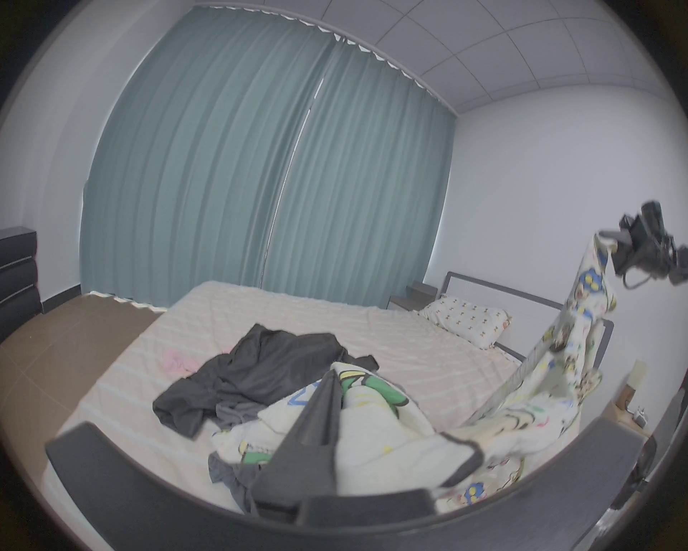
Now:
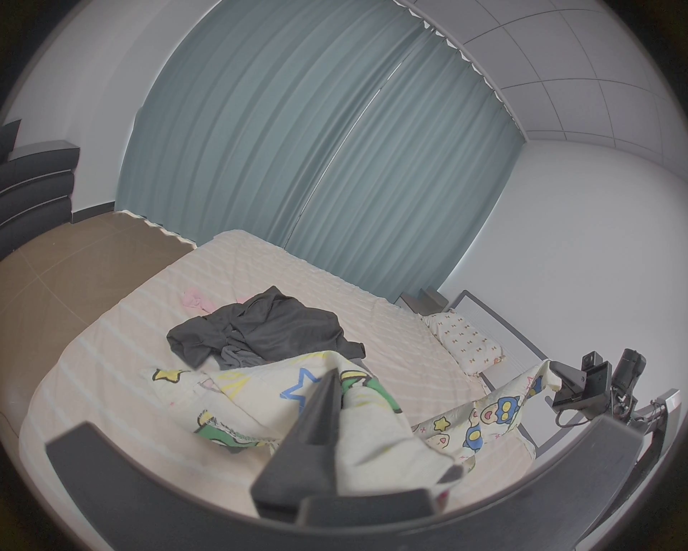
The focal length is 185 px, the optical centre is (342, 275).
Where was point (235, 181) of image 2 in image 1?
[193, 234]
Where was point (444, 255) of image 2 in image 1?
[418, 246]
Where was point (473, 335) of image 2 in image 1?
[473, 310]
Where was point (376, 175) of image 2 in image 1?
[329, 190]
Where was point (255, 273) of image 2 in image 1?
[236, 319]
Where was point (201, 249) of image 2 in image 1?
[173, 308]
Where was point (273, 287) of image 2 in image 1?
[256, 325]
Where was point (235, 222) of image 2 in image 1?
[203, 275]
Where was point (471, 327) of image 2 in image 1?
[468, 303]
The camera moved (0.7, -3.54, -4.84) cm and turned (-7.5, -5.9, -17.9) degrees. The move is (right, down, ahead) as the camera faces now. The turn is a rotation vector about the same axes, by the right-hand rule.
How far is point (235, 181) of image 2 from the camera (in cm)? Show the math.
In image 1: (193, 234)
Lens distortion: too large to triangulate
Depth by eye ≈ 118.6 cm
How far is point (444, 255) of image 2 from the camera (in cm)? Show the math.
In image 1: (418, 246)
Lens distortion: too large to triangulate
Depth by eye ≈ 181.5 cm
